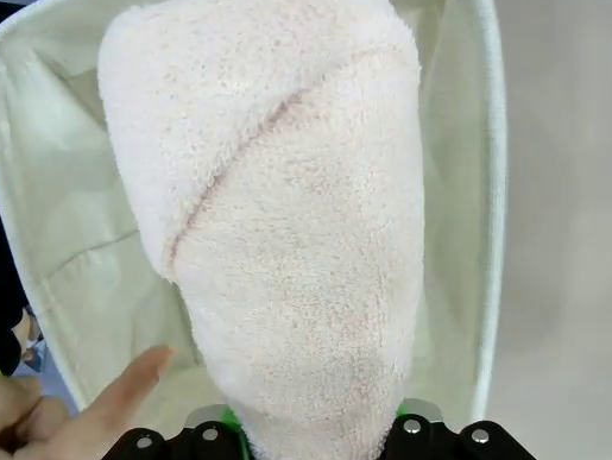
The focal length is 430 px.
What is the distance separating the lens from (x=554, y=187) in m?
0.262

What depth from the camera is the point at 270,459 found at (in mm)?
108

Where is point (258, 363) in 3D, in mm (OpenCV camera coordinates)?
(-11, 31, 98)

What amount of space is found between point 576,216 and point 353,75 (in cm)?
26.2

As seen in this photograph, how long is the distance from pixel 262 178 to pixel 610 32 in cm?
27.9

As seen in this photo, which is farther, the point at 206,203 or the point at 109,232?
the point at 109,232

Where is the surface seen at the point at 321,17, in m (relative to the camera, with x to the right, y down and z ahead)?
(0.003, -0.041, 0.076)

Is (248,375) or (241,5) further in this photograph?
(248,375)

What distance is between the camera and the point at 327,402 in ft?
0.330

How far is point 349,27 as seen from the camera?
0.078 meters

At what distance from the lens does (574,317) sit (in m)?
0.296

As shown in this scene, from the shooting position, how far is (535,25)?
0.743ft

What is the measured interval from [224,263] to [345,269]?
0.084ft

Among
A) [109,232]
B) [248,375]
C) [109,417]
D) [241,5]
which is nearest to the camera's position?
[241,5]

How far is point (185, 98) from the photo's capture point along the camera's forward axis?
80 mm

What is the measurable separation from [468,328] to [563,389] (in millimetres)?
243

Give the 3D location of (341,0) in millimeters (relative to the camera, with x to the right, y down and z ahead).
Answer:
(7, -45, 76)

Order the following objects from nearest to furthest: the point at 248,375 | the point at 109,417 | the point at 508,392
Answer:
the point at 248,375, the point at 109,417, the point at 508,392

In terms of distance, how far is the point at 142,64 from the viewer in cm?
8.0

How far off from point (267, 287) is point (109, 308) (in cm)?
19.3

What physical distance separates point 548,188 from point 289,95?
24.9 cm

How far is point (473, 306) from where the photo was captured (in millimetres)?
162

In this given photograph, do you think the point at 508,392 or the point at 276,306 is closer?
the point at 276,306
